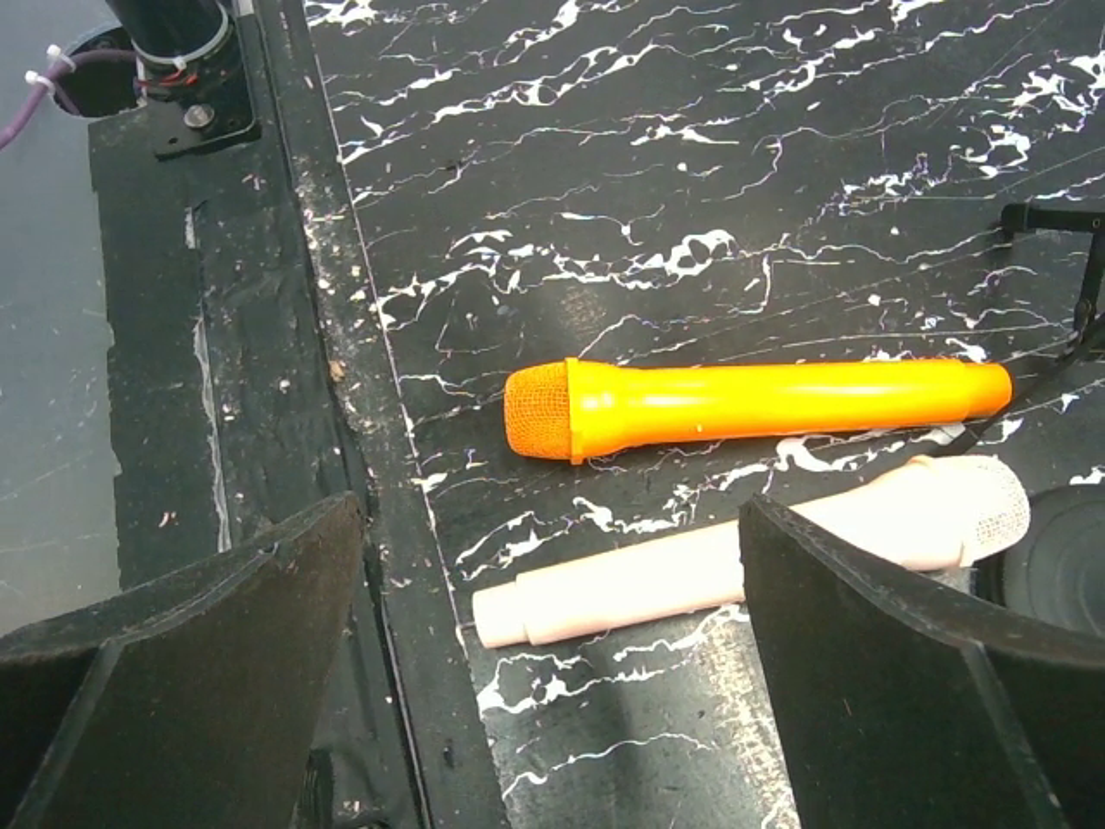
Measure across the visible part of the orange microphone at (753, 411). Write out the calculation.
Real size: about 22.7 cm
Edges: (506, 410), (993, 412)
Size in pixels = sqrt((993 - 506)^2 + (412 - 410)^2) = 487 px
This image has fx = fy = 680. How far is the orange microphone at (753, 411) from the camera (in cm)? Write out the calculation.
Depth = focal length * real size / size in pixels = 680 * 22.7 / 487 = 31.7 cm
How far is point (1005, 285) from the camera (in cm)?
35.9
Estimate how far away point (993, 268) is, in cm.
36.4
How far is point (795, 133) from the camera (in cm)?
41.0
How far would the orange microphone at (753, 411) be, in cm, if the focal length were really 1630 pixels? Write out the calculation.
Depth = focal length * real size / size in pixels = 1630 * 22.7 / 487 = 76.0 cm
